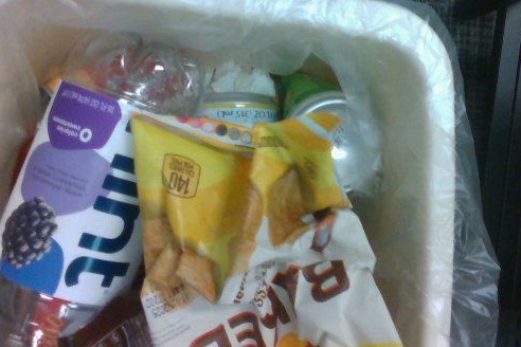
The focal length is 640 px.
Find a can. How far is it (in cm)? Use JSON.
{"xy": [247, 109], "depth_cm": 37.7}
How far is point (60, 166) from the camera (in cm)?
30.5
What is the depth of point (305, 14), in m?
0.297
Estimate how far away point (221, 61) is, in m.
0.369
